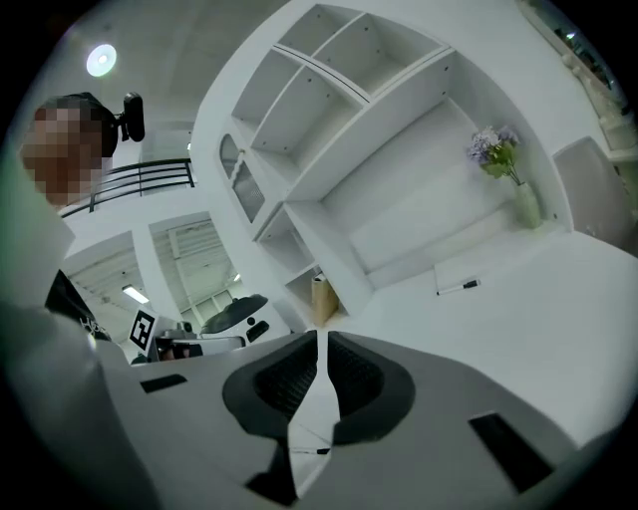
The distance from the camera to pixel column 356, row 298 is 58.1 cm.
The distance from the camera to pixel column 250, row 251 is 135.3 cm.
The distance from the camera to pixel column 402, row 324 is 35.3 cm.
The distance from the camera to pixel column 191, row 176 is 186.1 cm.
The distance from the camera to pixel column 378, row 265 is 67.3 cm.
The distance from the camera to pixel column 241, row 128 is 56.3 cm.
